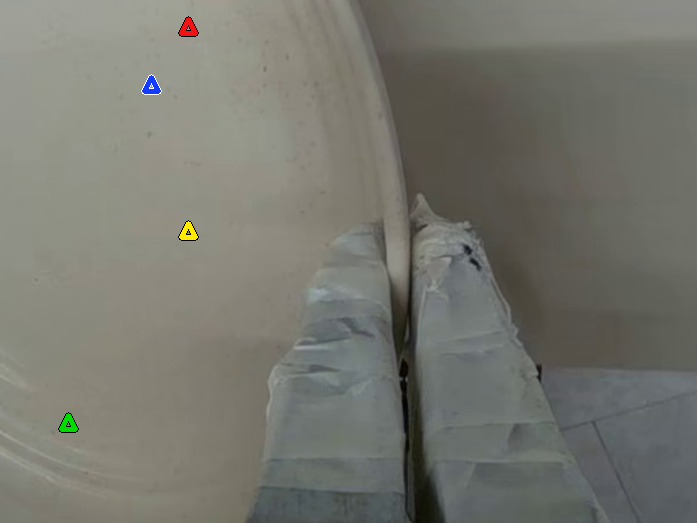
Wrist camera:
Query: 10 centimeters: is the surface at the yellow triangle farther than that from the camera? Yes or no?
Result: Yes.
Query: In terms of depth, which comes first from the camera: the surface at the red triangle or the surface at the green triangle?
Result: The surface at the red triangle.
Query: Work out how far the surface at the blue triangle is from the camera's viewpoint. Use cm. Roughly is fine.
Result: 17 centimeters.
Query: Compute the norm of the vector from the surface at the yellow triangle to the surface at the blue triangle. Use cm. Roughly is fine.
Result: 3 centimeters.
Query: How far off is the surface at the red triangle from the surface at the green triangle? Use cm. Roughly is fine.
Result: 12 centimeters.
